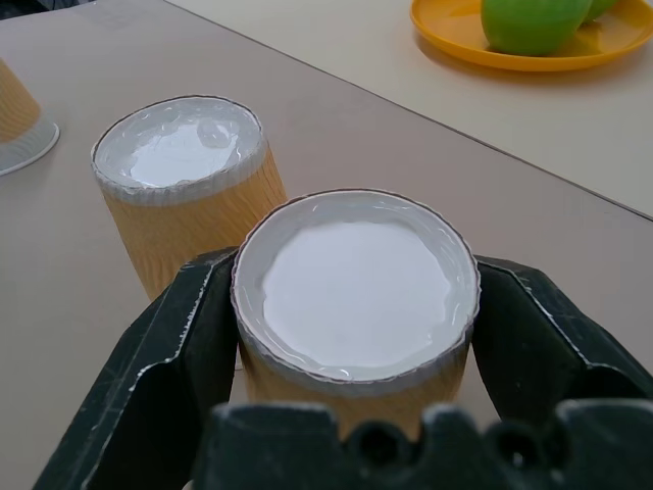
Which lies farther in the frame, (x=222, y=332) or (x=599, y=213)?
(x=599, y=213)

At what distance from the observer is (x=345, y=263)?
0.091m

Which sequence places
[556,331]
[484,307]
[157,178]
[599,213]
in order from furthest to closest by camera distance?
[599,213], [157,178], [484,307], [556,331]

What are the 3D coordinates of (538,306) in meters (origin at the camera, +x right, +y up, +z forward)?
(0.037, -0.011, 0.068)

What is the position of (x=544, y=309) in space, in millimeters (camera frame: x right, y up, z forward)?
(38, -11, 67)

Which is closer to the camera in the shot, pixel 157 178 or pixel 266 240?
pixel 266 240

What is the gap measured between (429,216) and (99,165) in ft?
0.329

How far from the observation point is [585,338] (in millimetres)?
61

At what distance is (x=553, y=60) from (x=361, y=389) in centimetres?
33.7

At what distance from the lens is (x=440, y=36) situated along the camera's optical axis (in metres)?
0.385

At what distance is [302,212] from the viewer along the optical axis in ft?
0.329

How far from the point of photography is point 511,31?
31.0cm

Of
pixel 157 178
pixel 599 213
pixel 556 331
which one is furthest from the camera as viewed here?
pixel 599 213

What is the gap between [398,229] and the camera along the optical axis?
0.318 feet

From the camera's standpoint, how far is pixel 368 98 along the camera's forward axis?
0.332 metres

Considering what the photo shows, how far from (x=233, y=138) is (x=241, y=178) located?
0.017 m

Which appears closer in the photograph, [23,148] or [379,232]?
[379,232]

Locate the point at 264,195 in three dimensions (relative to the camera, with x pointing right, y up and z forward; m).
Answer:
(-0.019, 0.016, 0.134)

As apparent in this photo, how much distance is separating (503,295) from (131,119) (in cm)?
12.9

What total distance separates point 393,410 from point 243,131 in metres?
0.099

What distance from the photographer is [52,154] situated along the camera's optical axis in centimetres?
29.7

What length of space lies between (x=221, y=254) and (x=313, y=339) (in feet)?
0.100

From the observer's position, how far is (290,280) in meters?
0.088
